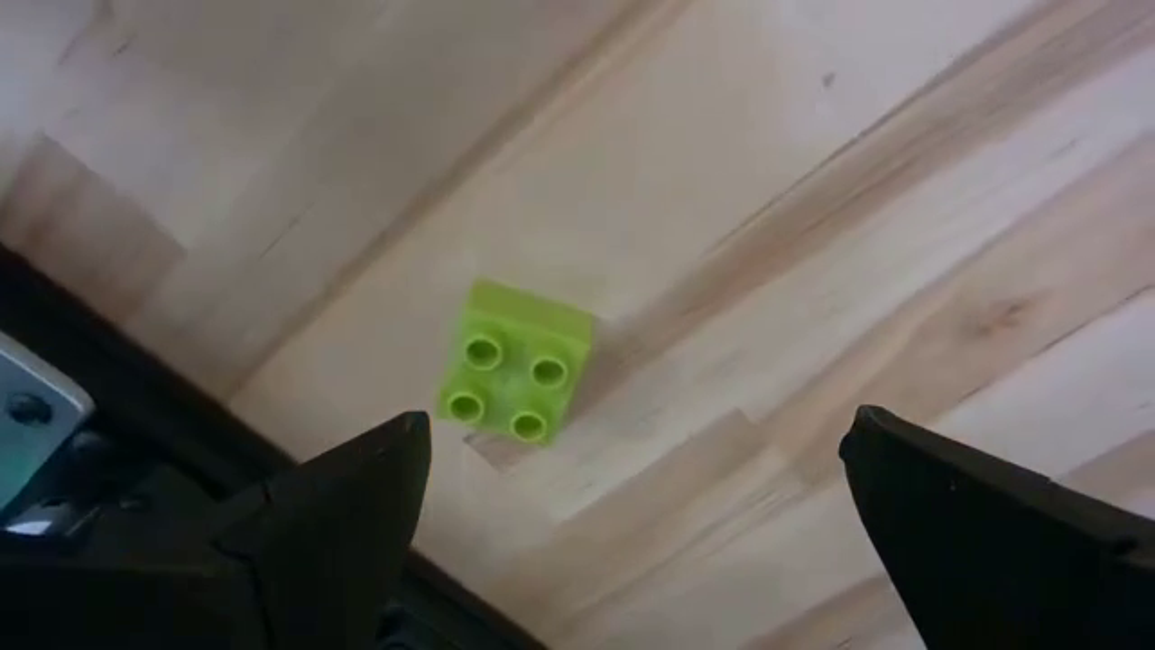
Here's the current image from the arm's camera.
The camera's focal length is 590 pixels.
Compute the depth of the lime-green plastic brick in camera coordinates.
13.8cm
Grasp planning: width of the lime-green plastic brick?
3.0cm
